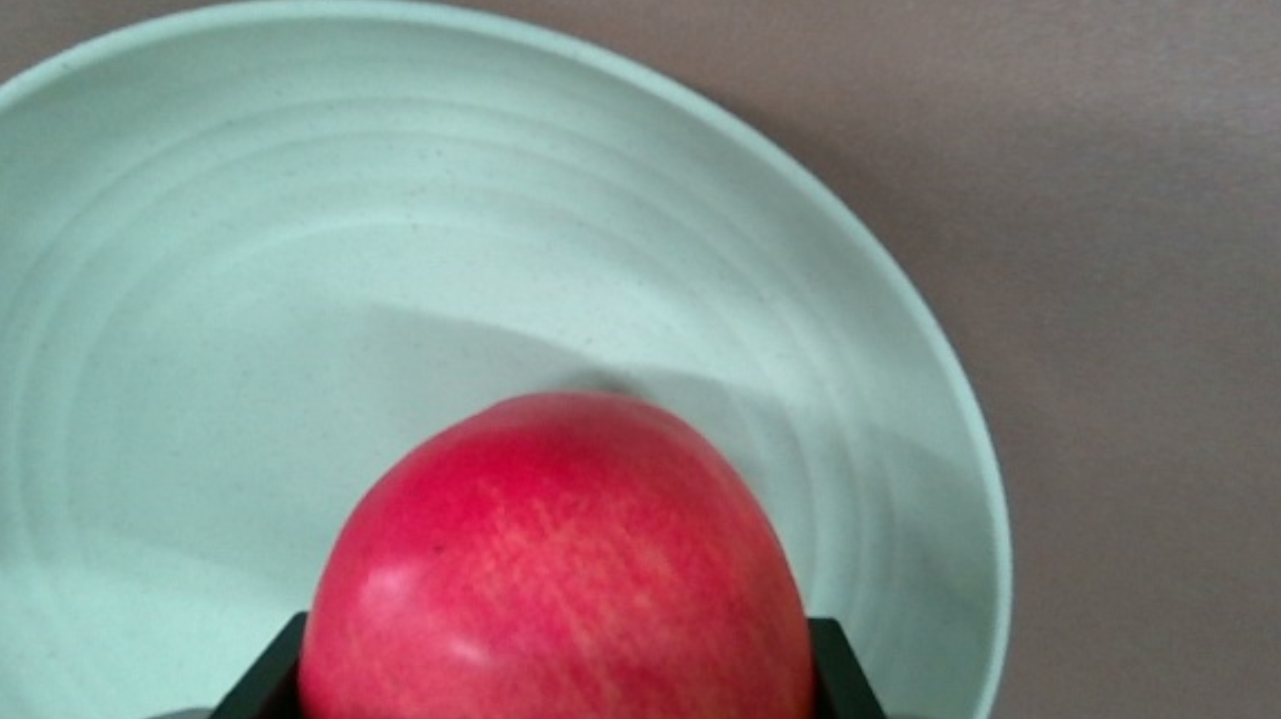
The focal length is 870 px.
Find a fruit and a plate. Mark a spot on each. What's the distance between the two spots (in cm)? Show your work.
Fruit: at (559, 662), depth: about 11.1 cm
Plate: at (239, 246), depth: about 16.3 cm
Difference across the image: about 8.7 cm
Depth difference = 16.3 - 11.1 = 5.2 cm
Distance = sqrt(difference across the image^2 + depth difference^2) = sqrt(8.7^2 + 5.2^2) = 10.1 cm
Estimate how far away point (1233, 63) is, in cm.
15.0
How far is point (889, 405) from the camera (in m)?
0.157
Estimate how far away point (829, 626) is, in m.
0.142
